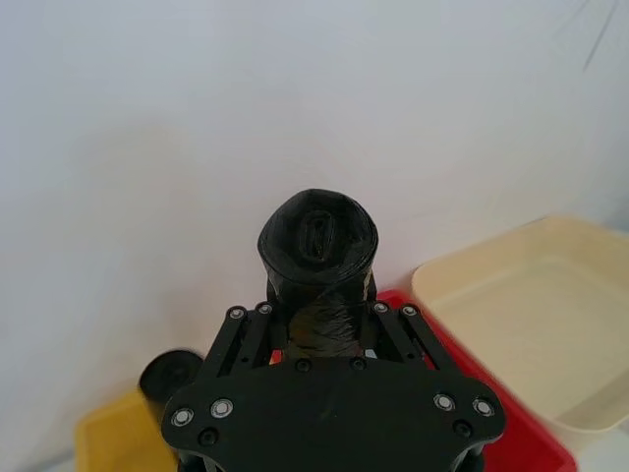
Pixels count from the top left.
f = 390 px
<question>At what distance from the camera does the spot at (40,163) appear?</question>
<answer>0.237 m</answer>
<question>Find the distance between the spot at (109,210) and the spot at (130,190).</question>
<answer>0.021 m</answer>
<question>Does the camera see the spot at (130,190) at a greater distance than the spot at (586,277)?</question>
<answer>no</answer>
